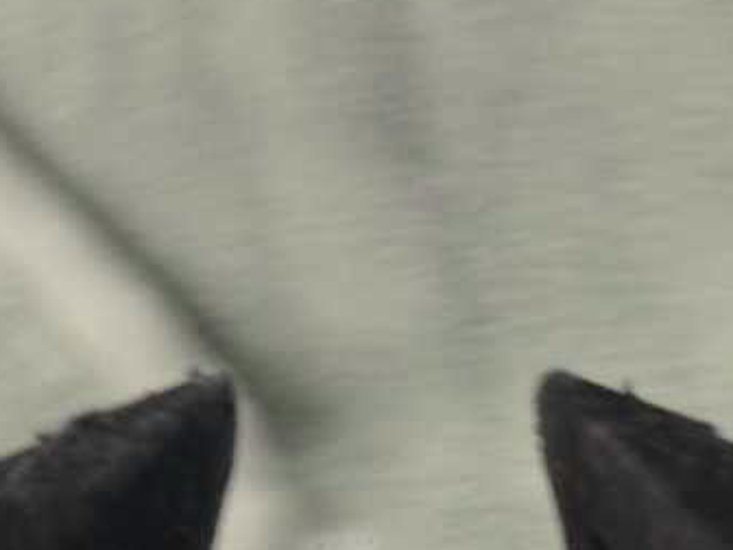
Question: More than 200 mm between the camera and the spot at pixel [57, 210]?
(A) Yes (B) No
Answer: A

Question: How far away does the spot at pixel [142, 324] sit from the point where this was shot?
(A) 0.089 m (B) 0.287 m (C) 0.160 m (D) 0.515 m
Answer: B

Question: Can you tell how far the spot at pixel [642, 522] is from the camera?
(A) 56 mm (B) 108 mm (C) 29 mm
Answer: B

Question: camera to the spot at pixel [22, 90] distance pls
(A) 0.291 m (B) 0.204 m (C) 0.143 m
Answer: A

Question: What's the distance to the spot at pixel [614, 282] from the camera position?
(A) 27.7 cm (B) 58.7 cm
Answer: A

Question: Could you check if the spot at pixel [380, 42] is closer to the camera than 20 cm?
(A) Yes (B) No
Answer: B

